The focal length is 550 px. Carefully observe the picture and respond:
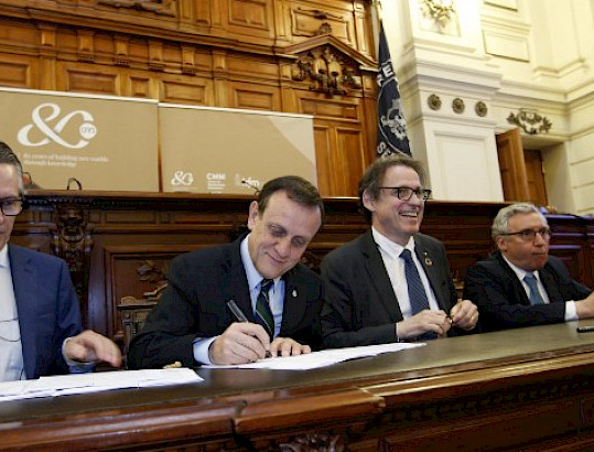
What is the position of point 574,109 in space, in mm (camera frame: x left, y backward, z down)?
(-3528, -7349, -1474)

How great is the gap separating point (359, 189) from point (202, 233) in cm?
95

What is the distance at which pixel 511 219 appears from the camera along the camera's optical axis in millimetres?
2669

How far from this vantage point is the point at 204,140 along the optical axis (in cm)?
484

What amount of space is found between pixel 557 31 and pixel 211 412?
819 centimetres

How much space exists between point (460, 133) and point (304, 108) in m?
1.73

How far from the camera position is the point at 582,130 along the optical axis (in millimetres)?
7234

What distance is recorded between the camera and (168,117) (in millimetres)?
4777

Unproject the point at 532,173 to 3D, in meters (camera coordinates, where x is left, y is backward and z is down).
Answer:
(-3.10, -7.53, -0.68)

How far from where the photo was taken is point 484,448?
2.84ft

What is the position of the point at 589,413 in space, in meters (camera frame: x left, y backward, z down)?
(-0.52, -1.00, 0.33)

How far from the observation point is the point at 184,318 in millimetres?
1664

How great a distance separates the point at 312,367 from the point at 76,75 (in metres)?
4.74

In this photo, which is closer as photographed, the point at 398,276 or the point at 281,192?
the point at 281,192

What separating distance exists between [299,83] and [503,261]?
3812 millimetres

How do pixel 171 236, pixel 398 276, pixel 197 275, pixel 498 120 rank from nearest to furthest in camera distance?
pixel 197 275
pixel 398 276
pixel 171 236
pixel 498 120

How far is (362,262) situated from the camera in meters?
2.15

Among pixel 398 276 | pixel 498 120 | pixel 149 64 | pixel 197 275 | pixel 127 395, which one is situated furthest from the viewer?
pixel 498 120

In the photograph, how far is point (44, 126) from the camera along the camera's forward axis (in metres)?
4.25

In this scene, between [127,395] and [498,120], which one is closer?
[127,395]

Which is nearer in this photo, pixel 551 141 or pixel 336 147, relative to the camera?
pixel 336 147

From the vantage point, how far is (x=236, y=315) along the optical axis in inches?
62.2

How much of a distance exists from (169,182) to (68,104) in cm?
101
